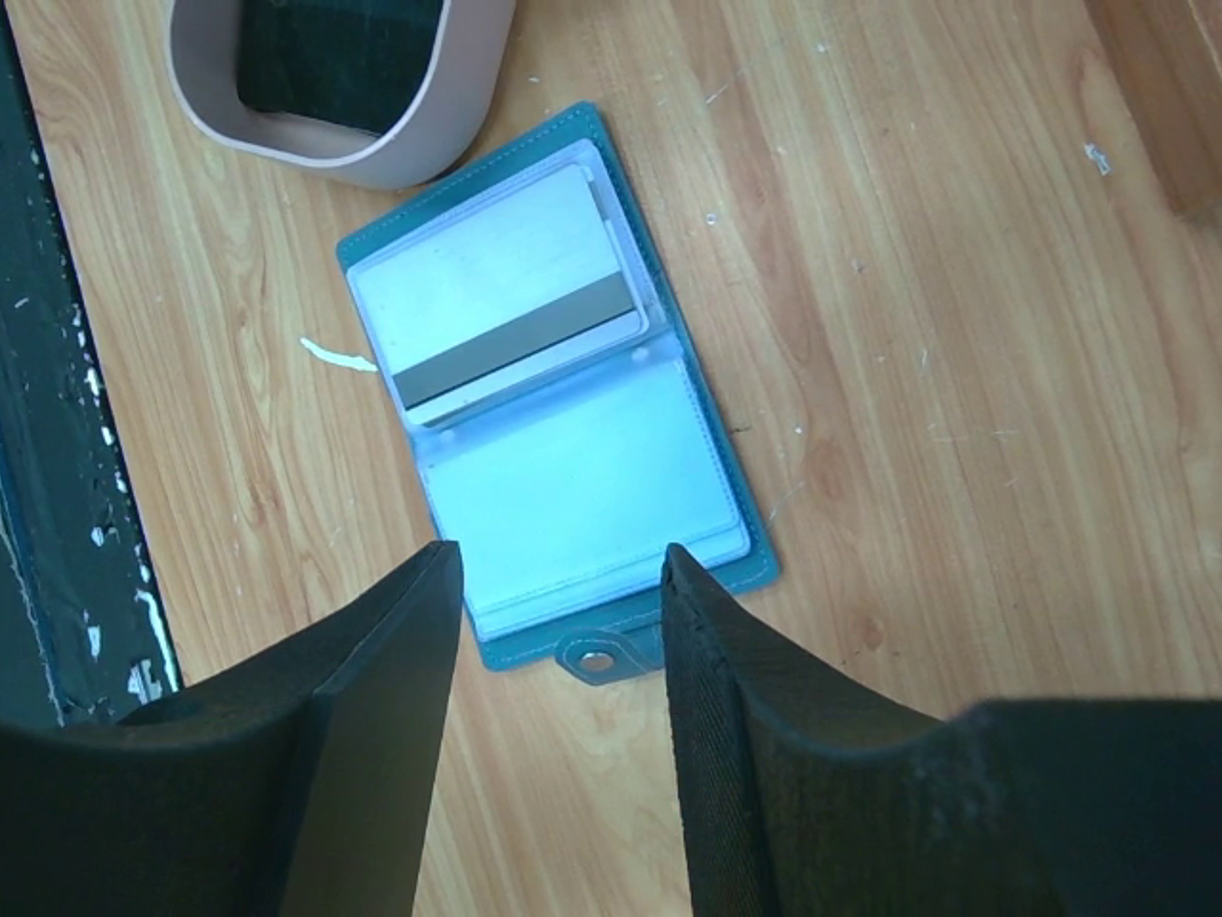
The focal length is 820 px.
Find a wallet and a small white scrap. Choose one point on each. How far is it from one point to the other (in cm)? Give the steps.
Wallet: pixel (512, 295), depth ~ 25.8 cm
Small white scrap: pixel (333, 358), depth ~ 29.7 cm
Gap in the image plane ~ 7.0 cm
Depth gap = 29.7 - 25.8 = 3.9 cm
Straight-line distance = sqrt(gap in the image plane**2 + depth gap**2) = sqrt(7.0**2 + 3.9**2) = 8.0 cm
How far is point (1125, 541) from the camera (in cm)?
22.0
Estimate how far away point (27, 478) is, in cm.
34.8
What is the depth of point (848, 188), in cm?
23.7
